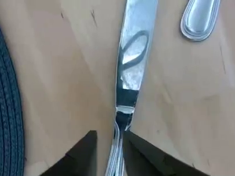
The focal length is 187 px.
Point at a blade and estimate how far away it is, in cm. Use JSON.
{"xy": [134, 52], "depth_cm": 11.8}
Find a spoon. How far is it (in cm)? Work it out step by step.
Location: (200, 17)
Opposite edges: (182, 14), (214, 22)
Apparent size = √((214 − 182)² + (22 − 14)²) = 33 px
True size ≈ 2.1 cm
Depth = focal length × true size / apparent size = 187 × 2.1 / 33 = 11.9 cm
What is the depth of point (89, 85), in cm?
12.2
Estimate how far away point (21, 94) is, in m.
0.125
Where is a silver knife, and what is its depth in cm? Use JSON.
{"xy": [132, 64], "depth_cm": 11.9}
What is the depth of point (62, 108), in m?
0.126
